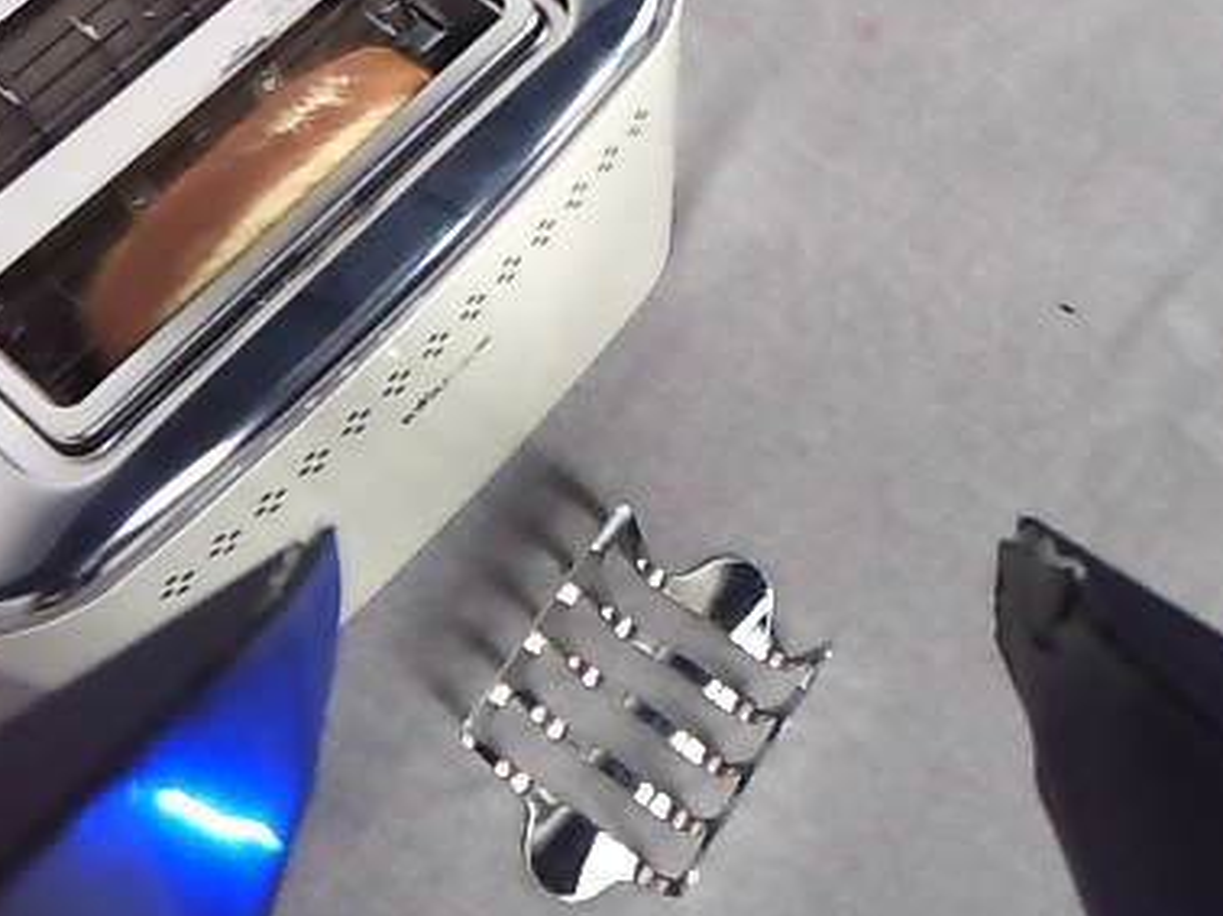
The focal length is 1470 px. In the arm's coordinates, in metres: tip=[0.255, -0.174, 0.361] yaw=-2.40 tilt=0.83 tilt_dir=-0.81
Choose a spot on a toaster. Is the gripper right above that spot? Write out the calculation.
Toaster: pixel (179, 234)
Going straight down, the gripper lands at: (707, 892)
Offset right in the picture ≈ -0.116 m
Offset up in the picture ≈ 0.125 m
Picture right, in the arm's axes = (cos(yaw), sin(yaw)) = (cos(-2.40), sin(-2.40)) = (-0.737, -0.675)
Picture up, in the arm's axes = (-sin(yaw), cos(yaw)) = (0.675, -0.737)
Move = offset right · picture right + offset up · picture up = -0.116 · (-0.737, -0.675) + 0.125 · (0.675, -0.737) = (0.170, -0.014) m
Goal = tip + move = (0.255, -0.174) + (0.170, -0.014) = (0.425, -0.188) m
Distance to move = √(0.170² + (-0.014)²) = 0.171 m
Lined up (within 0.02 m)? 0.171 ≥ 0.02, so no
